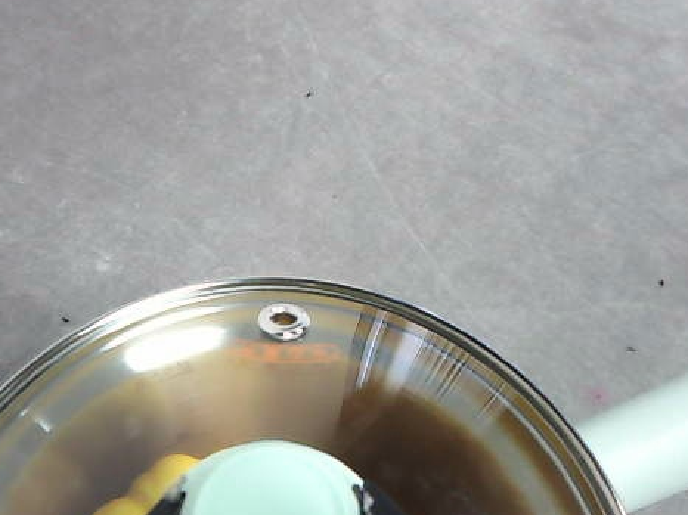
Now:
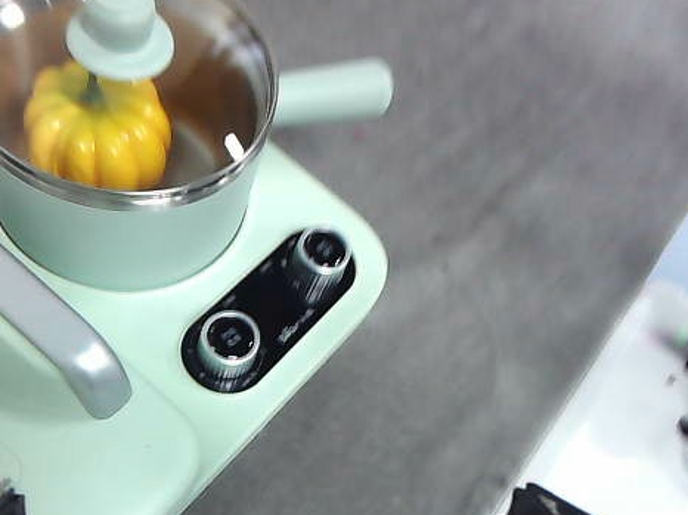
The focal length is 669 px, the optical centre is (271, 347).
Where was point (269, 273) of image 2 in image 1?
out of view
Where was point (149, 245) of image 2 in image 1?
out of view
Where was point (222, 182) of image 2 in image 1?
out of view
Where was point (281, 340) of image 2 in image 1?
out of view
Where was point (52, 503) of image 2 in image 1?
out of view
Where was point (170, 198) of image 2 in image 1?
out of view
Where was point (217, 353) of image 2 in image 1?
out of view
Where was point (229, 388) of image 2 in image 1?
out of view
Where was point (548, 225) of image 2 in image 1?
out of view
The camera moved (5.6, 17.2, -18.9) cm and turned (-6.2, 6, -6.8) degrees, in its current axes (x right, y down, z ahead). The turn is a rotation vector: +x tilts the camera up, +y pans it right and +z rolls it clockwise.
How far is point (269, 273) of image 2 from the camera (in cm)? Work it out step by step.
Match in image 1: out of view, so can't triangulate
Depth by eye ≈ 40.5 cm
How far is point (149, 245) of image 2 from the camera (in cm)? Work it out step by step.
Match in image 1: out of view, so can't triangulate
Depth by eye ≈ 34.2 cm
